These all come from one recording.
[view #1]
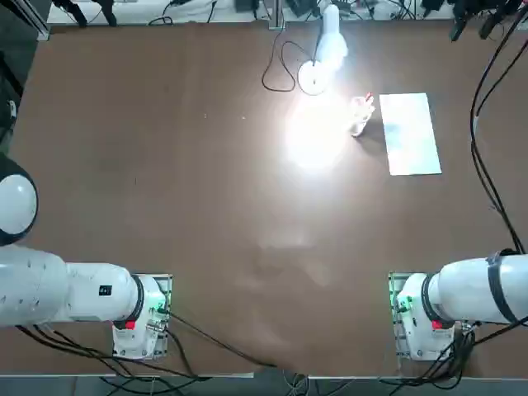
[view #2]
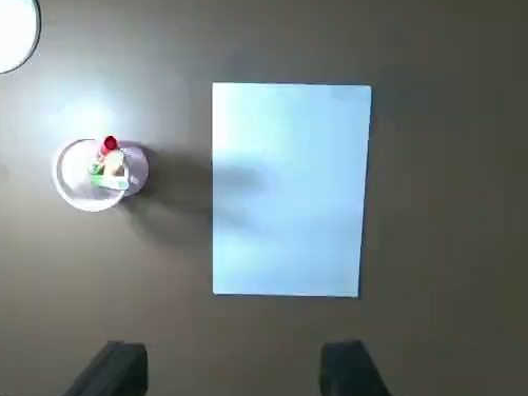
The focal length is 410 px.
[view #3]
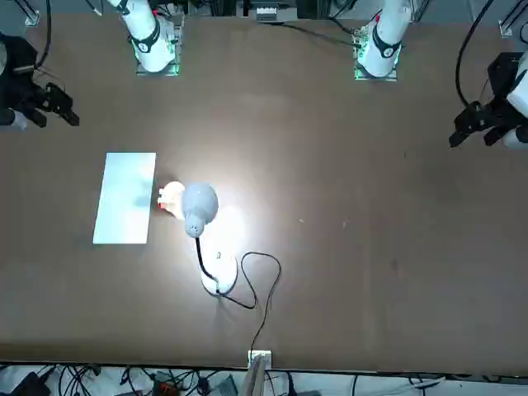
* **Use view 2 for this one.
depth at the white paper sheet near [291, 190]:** 57.2 centimetres
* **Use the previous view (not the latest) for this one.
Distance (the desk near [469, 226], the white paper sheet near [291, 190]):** 26.1 centimetres
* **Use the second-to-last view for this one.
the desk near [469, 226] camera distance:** 58.1 centimetres
